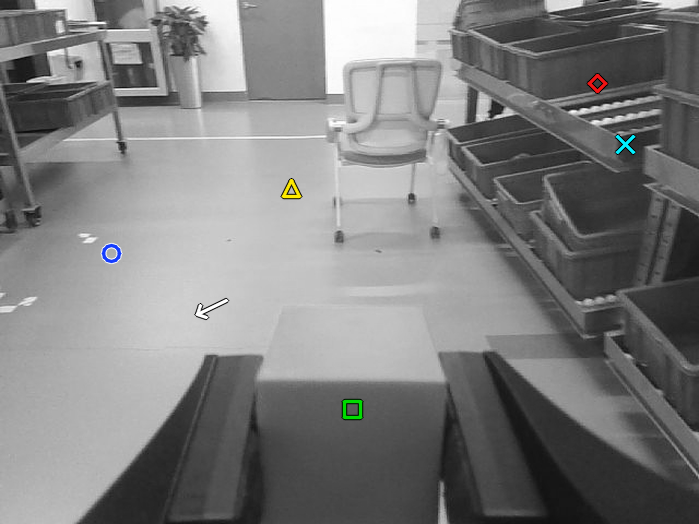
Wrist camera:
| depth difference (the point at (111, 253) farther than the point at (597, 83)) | 0.7 meters |
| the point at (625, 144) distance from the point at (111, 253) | 2.2 meters |
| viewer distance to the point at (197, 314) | 2.0 meters |
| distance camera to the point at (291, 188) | 3.3 meters |
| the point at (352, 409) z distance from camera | 0.1 meters |
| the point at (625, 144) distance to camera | 1.4 meters |
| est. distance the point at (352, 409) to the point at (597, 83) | 2.0 meters |
